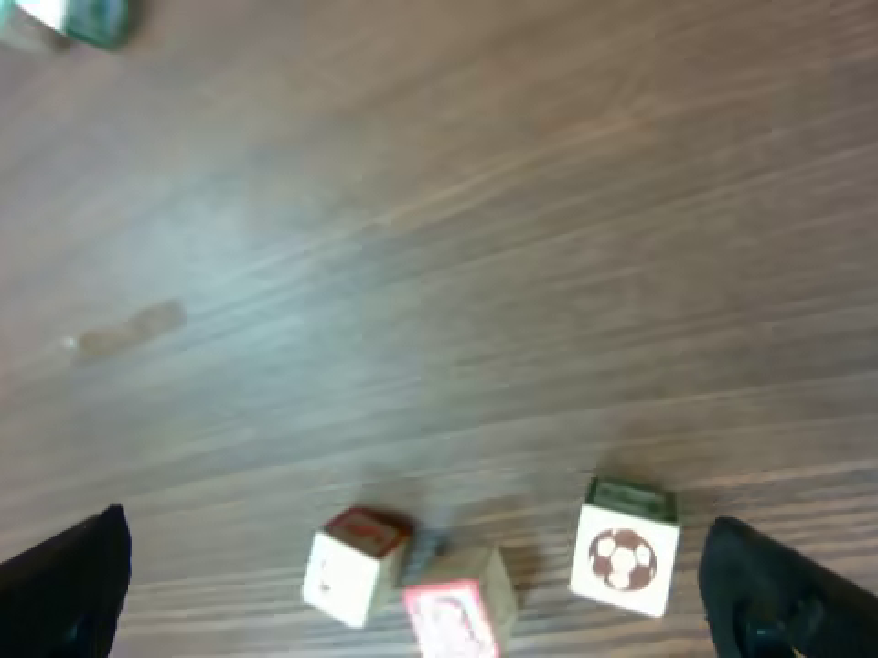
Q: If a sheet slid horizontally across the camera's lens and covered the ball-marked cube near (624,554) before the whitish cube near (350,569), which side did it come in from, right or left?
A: right
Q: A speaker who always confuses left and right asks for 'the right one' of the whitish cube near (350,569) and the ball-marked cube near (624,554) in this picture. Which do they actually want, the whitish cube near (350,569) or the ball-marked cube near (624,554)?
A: the whitish cube
